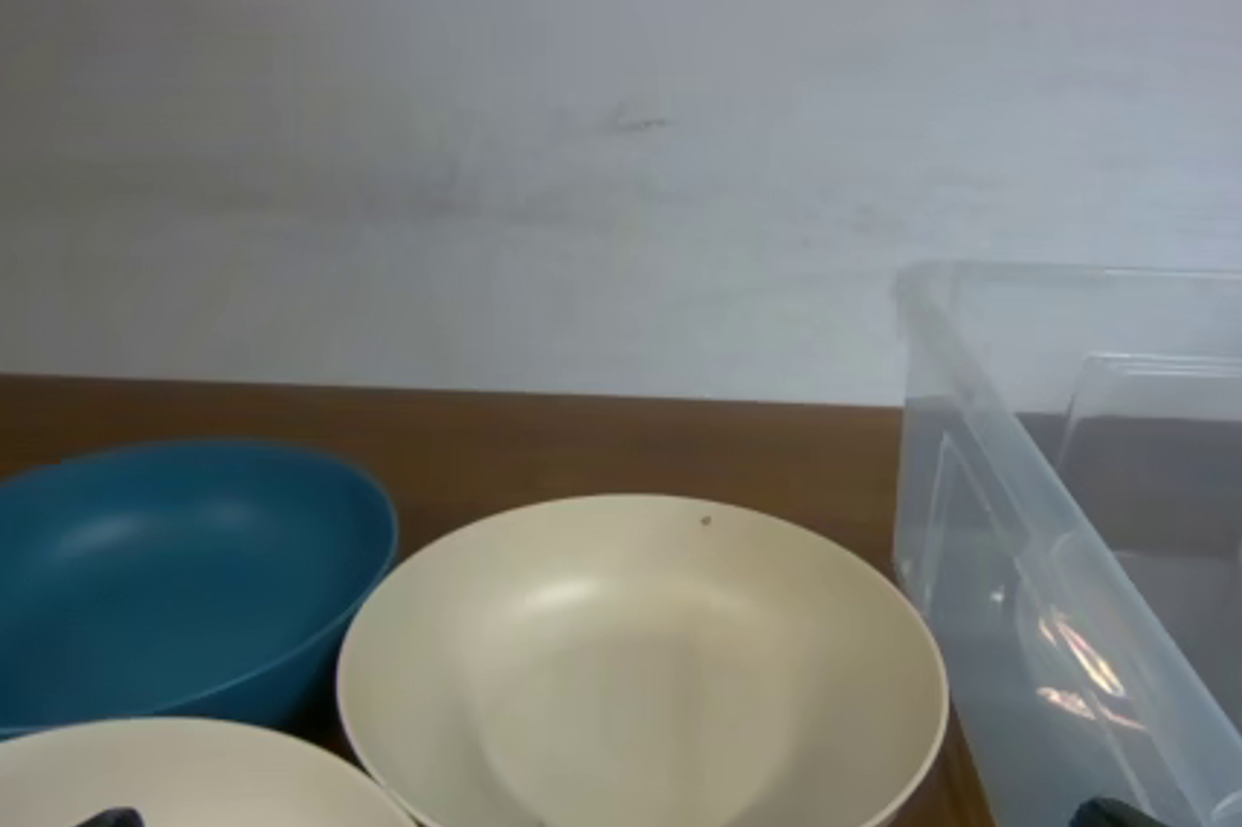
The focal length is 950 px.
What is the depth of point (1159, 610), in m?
0.415
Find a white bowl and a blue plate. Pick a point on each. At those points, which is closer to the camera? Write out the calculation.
White bowl: pixel (639, 680), depth ≈ 37.3 cm
Blue plate: pixel (137, 584), depth ≈ 42.6 cm
Comparison: 37.3 < 42.6
Closer: white bowl
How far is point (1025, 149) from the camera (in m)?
0.535
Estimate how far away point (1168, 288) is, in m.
0.348
